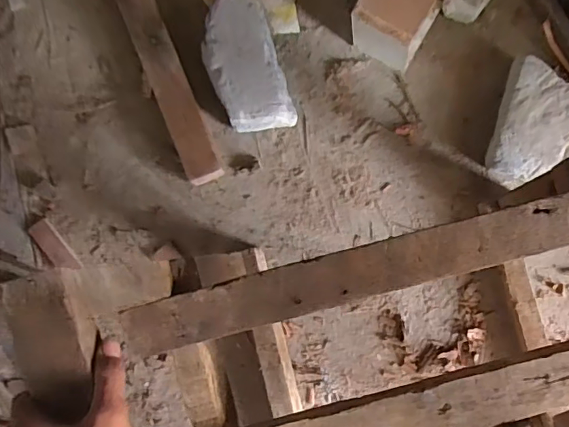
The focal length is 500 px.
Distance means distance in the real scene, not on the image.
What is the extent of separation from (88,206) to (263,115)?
0.36m

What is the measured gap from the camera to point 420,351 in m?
0.85

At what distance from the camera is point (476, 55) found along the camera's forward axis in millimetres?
879

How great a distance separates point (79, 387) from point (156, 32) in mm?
699

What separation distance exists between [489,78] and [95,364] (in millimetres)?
777

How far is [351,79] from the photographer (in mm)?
919

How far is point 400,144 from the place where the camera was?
898mm

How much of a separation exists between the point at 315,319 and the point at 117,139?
475mm

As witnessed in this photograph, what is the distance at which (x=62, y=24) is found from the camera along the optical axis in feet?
3.31

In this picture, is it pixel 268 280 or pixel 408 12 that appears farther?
pixel 408 12

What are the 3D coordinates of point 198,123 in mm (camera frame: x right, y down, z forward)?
(-141, -148, 917)

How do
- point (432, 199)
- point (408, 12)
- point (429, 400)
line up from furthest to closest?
1. point (432, 199)
2. point (408, 12)
3. point (429, 400)

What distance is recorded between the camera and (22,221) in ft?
3.21

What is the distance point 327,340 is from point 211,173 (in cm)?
35.8

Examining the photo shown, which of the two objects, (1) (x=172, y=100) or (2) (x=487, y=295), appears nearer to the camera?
(2) (x=487, y=295)

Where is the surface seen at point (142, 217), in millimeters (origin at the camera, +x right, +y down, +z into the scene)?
(-247, 13, 947)

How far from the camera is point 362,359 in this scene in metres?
0.87

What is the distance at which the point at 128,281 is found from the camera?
0.48 m

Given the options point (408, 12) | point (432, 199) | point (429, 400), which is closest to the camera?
point (429, 400)

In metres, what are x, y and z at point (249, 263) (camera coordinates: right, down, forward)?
(-0.055, 0.088, 0.857)

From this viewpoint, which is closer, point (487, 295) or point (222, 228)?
point (487, 295)

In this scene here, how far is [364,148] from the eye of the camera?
904 millimetres

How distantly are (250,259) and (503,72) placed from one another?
54.3 centimetres
